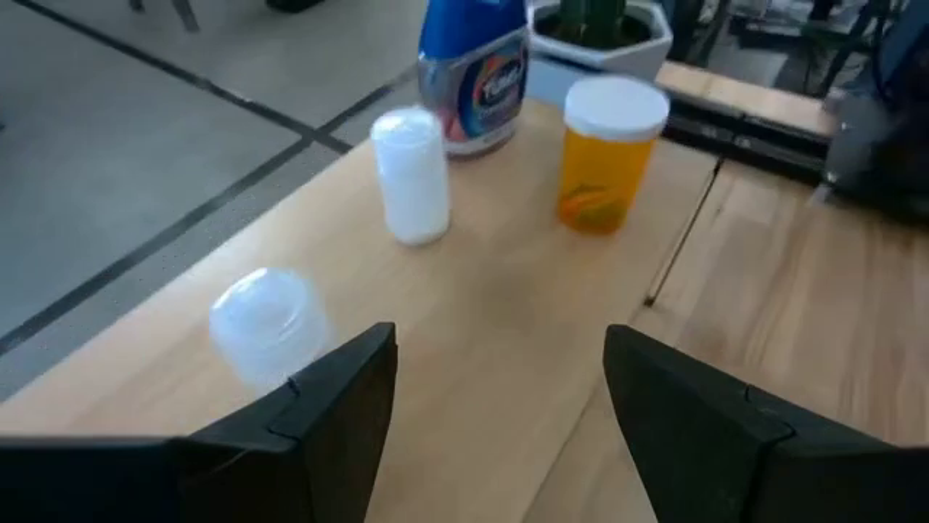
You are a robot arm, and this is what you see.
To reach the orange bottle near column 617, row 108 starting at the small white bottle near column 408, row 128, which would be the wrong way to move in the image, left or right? left
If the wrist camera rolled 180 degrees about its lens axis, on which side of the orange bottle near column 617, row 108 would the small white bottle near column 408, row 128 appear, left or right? right
